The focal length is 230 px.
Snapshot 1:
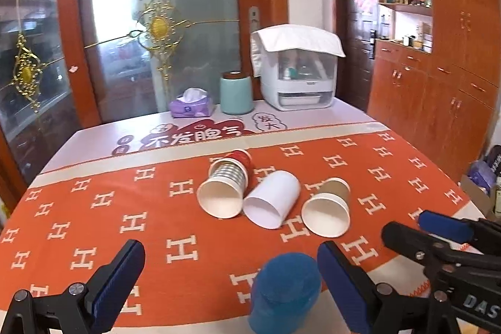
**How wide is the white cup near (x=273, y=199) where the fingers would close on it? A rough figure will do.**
About 63mm.

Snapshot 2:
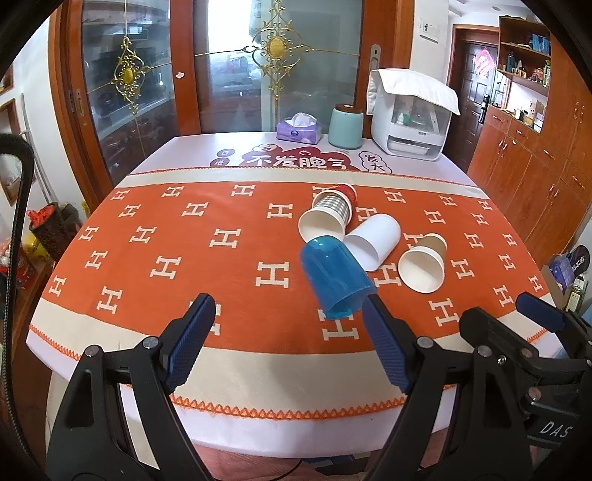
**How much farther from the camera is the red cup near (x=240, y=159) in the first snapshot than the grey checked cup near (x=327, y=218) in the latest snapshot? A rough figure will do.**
71mm.

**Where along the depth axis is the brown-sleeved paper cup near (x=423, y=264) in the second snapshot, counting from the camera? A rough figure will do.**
About 293mm.

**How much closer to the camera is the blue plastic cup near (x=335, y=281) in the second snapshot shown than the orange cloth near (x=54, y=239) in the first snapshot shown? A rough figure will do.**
71mm.

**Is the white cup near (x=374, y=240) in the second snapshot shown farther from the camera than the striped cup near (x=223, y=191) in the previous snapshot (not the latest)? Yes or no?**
No.

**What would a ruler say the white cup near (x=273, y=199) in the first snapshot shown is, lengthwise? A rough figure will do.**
About 99mm.

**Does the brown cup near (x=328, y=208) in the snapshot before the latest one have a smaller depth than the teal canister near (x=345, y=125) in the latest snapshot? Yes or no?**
Yes.

